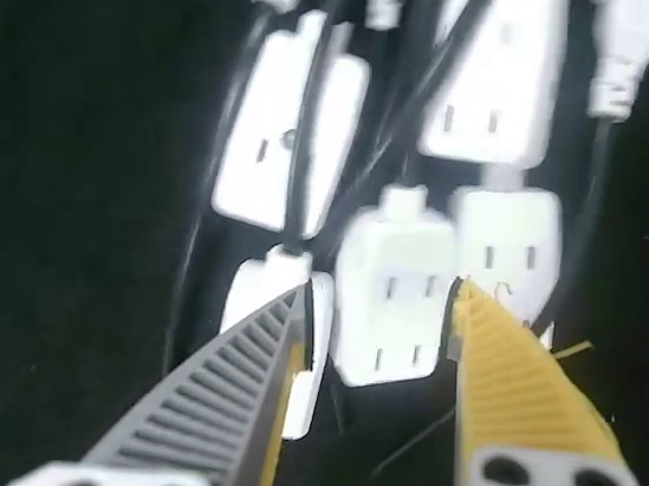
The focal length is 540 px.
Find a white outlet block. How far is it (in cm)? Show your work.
Position in the image: (396, 305)
Opposite edges: (390, 380), (399, 184)
Size in pixels = √((399 − 390)² + (380 − 184)²) = 196 px
Physical size ≈ 5.2 cm
Depth = focal length × physical size ÷ size in pixels = 540 × 5.2 ÷ 196 = 14.3 cm
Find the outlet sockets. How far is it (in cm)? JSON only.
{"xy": [497, 81], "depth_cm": 13.9}
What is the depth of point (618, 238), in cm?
16.4
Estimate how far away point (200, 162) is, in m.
0.163
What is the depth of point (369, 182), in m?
0.145
